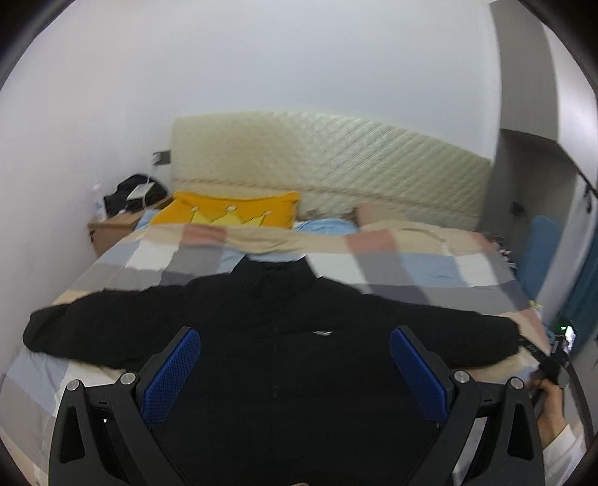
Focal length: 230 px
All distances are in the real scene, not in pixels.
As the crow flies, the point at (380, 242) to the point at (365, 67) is 814 mm.
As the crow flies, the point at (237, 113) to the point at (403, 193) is 837 mm.
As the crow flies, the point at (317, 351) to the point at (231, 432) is 191 mm.
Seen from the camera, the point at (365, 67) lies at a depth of 735 mm.
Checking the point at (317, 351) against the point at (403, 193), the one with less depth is the point at (317, 351).
